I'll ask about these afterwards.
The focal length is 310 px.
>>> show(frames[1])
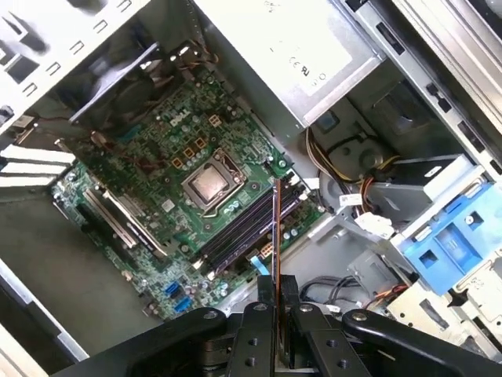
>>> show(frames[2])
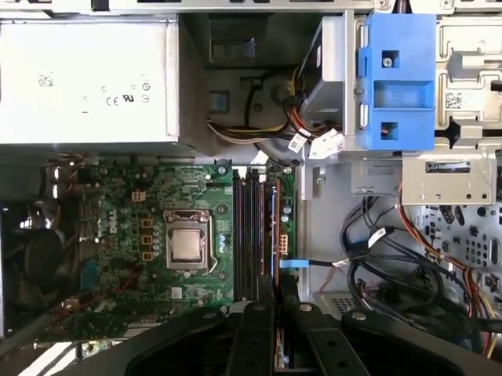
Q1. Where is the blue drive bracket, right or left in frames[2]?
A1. right

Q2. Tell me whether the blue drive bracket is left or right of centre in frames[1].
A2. right

